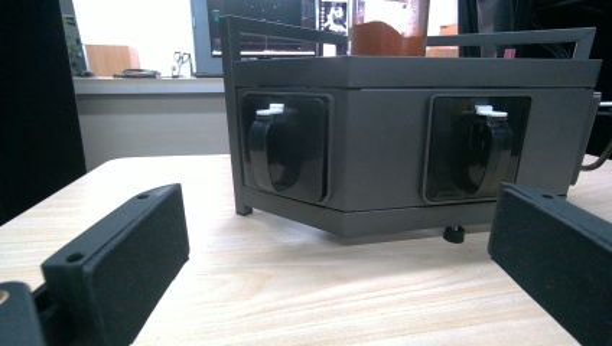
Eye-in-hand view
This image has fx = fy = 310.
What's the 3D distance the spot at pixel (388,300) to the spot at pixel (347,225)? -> 6.6cm.
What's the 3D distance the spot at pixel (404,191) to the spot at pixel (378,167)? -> 3.2cm.
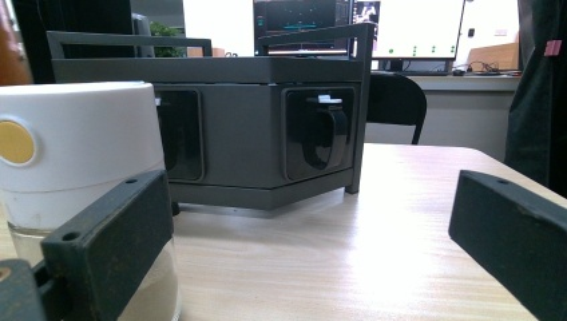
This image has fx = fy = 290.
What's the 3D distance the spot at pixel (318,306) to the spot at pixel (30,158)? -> 12.4cm.
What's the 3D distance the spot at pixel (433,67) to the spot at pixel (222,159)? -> 195.3cm.
